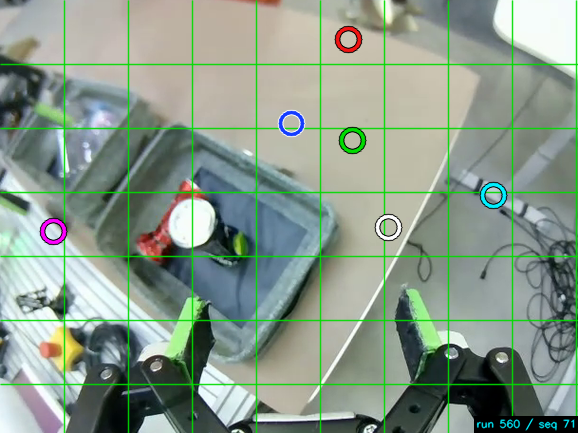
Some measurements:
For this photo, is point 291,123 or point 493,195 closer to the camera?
point 291,123
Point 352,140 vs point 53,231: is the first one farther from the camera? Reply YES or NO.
NO
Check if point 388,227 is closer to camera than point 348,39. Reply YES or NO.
YES
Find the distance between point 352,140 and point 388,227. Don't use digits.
one hundred forty-two millimetres
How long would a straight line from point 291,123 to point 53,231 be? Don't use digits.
six hundred eighty-one millimetres
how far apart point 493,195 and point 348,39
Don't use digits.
one thousand eighty-seven millimetres
